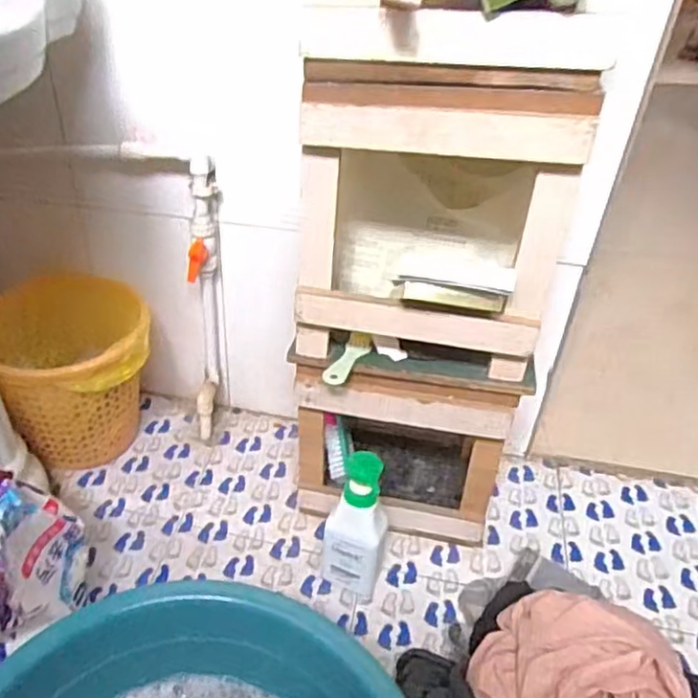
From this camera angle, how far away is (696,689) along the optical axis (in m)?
0.75

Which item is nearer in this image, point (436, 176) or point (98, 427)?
point (436, 176)

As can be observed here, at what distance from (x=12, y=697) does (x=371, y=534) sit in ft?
1.50

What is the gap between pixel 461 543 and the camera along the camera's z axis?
99.3 cm

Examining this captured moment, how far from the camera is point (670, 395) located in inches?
52.46

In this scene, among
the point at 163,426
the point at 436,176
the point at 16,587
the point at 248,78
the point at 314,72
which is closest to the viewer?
the point at 314,72

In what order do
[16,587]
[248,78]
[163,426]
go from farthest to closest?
[163,426] → [248,78] → [16,587]

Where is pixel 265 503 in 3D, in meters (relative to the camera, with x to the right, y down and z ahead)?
(-0.144, 0.258, 1.055)

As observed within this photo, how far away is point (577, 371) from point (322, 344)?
2.287ft

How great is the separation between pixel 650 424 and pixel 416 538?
55.8 centimetres

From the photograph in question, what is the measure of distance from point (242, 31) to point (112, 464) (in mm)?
726

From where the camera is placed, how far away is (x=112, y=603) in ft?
2.28

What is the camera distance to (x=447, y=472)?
113.6 centimetres

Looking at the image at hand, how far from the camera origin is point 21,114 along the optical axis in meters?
0.88

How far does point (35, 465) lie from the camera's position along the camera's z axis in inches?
38.46

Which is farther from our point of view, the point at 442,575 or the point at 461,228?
the point at 442,575

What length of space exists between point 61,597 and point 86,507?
0.863 feet

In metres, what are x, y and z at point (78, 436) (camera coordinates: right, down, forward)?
(-0.445, 0.143, 1.001)

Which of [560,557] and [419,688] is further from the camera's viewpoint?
[560,557]

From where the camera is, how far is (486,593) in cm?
94.3

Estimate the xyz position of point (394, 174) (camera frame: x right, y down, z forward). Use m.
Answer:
(0.055, -0.228, 0.858)

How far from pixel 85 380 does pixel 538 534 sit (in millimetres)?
739

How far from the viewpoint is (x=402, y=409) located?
858 mm
